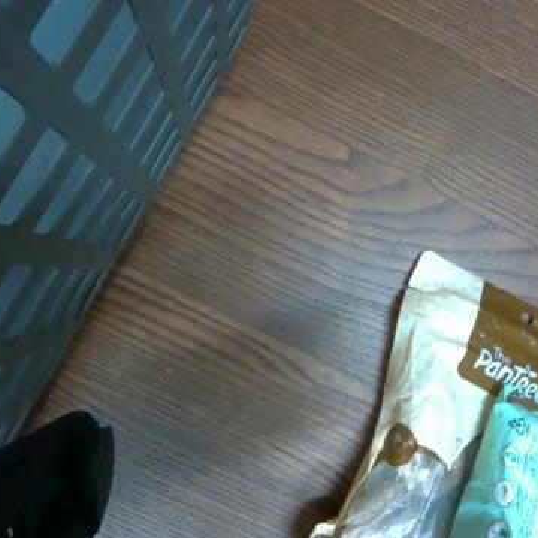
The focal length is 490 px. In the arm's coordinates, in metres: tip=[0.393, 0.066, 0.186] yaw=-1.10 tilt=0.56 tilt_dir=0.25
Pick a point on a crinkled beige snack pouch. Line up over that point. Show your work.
Crinkled beige snack pouch: pixel (480, 344)
Going straight down, the gripper lands at: (293, 356)
Error right in the image ≈ 0.107 m
Error up in the image ≈ 0.008 m
Image right, in the arm's axes = (cos(yaw), sin(yaw)) = (cos(-1.10), sin(-1.10)) = (0.454, -0.891)
Image up, in the arm's axes = (-sin(yaw), cos(yaw)) = (0.891, 0.454)
Move = error right × image right + error up × image up = 0.107 × (0.454, -0.891) + 0.008 × (0.891, 0.454) = (0.056, -0.092) m
Goal = tip + move = (0.393, 0.066) + (0.056, -0.092) = (0.449, -0.026) m
Distance to move = √(0.056² + (-0.092)²) = 0.108 m
Lined up before moving (within 0.02 m)? 0.108 ≥ 0.02, so no
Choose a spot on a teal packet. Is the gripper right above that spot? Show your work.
Teal packet: pixel (531, 495)
Going straight down, the gripper lands at: (293, 356)
Error right in the image ≈ 0.123 m
Error up in the image ≈ -0.068 m
Image right, in the arm's axes = (cos(yaw), sin(yaw)) = (cos(-1.10), sin(-1.10)) = (0.454, -0.891)
Image up, in the arm's axes = (-sin(yaw), cos(yaw)) = (0.891, 0.454)
Move = error right × image right + error up × image up = 0.123 × (0.454, -0.891) + (-0.068) × (0.891, 0.454) = (-0.005, -0.140) m
Goal = tip + move = (0.393, 0.066) + (-0.005, -0.140) = (0.388, -0.074) m
Distance to move = √((-0.005)² + (-0.140)²) = 0.140 m
Lined up (within 0.02 m)? 0.140 ≥ 0.02, so no
